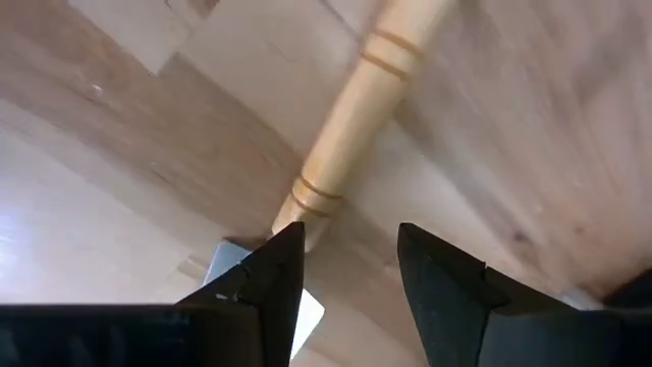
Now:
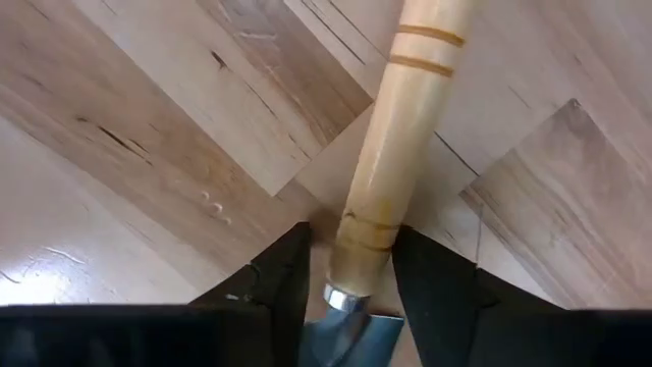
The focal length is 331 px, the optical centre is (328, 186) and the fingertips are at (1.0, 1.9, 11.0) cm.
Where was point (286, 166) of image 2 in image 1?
[165, 36]
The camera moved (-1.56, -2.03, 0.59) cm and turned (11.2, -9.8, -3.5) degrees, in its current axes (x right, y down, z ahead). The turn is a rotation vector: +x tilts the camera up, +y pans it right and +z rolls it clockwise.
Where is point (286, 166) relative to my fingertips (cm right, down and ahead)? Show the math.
In image 1: (165, 36)
Lens distortion: small
Without the rotation = (165, 36) rotated by (-11.2, 9.8, 3.5) degrees = (245, 108)
Parallax in y = 108 - 166 = -58 px
Pixels from centre = 108 - 186 = -78 px
Depth = (focal length · move down - pixels from centre · move ahead) / parallax = (331 · (-2.03) - (-78) · 0.59) / (-58) = (-671.93 - (-46.02)) / (-58) = -625.91 / (-58) = 10.8 cm
Right of the camera = (x - centre x) · depth / focal length = (286 - 328) · 10.8 / 331 = -1.4 cm
Down from the camera = (y - centre y) · depth / focal length = (166 - 186) · 10.8 / 331 = -0.7 cm
Offset = (right, down, depth) - fingertips = (-1.4, -0.7, 10.8) - (1.0, 1.9, 11.0) = (-2.4, -2.6, -0.2) cm
Between the fingers? no
